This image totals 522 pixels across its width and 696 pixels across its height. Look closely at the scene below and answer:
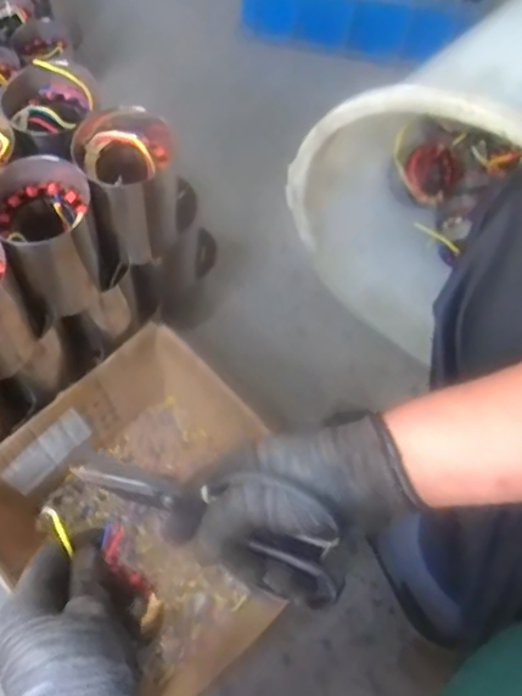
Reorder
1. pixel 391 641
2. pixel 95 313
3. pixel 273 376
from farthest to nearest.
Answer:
pixel 273 376
pixel 391 641
pixel 95 313

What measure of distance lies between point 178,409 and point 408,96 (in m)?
0.451

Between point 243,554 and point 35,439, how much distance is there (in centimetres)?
35.5

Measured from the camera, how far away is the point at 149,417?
87.4cm

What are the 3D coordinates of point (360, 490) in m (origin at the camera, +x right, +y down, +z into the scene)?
(0.056, 0.080, 0.424)

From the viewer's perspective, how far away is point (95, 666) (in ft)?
1.251

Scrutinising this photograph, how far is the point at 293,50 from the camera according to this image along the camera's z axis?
3.700 feet

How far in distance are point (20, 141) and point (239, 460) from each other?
1.180 feet

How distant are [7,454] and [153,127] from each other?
0.365 meters

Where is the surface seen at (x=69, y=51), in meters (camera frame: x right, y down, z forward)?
(-0.290, -0.452, 1.008)

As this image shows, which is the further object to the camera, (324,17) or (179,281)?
(324,17)

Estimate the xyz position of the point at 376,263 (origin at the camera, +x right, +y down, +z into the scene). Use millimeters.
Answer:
(146, -111, 913)

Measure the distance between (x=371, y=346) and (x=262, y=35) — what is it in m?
0.570

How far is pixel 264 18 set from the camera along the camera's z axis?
110.3cm

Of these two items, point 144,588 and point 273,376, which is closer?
point 144,588

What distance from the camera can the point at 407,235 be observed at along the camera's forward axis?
0.932 m

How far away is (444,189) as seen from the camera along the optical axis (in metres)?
0.958

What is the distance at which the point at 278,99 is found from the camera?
3.791 ft

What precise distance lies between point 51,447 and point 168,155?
1.140ft

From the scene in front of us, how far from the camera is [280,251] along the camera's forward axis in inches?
38.87

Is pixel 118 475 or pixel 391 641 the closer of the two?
pixel 118 475

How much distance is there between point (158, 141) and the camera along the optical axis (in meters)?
0.633

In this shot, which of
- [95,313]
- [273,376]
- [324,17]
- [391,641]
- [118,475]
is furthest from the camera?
[324,17]
